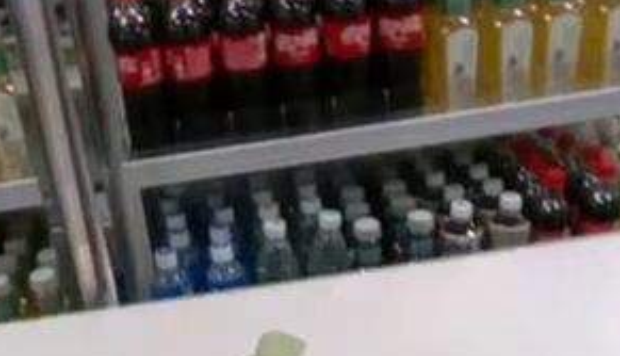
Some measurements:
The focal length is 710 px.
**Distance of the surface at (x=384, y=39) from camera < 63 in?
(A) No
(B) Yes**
B

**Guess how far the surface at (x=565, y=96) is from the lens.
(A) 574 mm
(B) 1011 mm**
B

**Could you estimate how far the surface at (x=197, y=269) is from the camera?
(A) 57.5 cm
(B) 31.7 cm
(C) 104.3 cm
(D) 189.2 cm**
C

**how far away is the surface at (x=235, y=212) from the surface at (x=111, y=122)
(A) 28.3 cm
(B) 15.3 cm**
A

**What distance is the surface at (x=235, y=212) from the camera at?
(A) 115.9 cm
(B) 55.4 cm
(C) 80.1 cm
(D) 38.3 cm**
A

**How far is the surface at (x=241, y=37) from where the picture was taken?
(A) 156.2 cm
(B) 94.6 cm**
B

